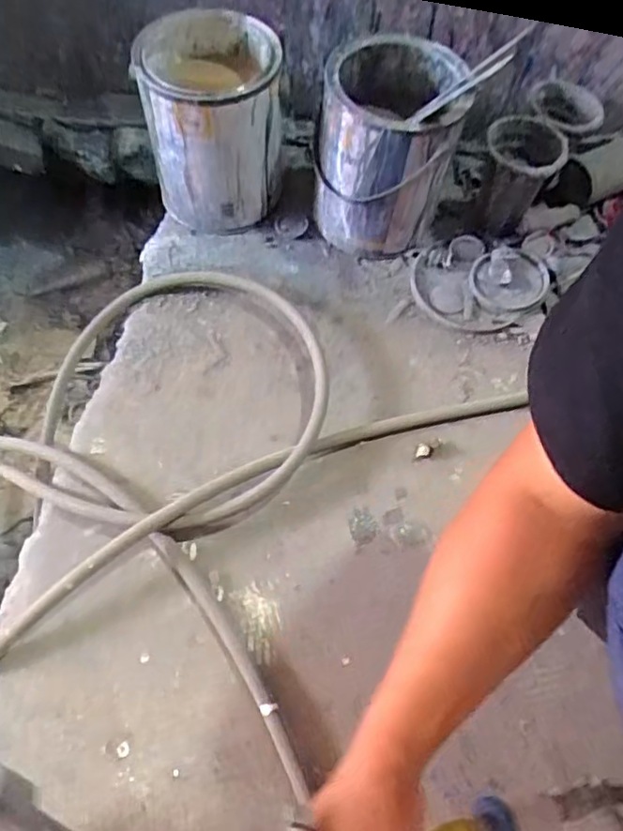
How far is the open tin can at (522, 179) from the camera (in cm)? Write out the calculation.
Endpoints: (510, 114), (509, 234)
Physical span ≈ 15.1 cm
Span in pixels = √((510 - 509)² + (234 - 114)²) = 120 px
Focal length ≈ 620 px
Distance = focal length · physical span / span in pixels = 620 · 15.1 / 120 = 78.0 cm
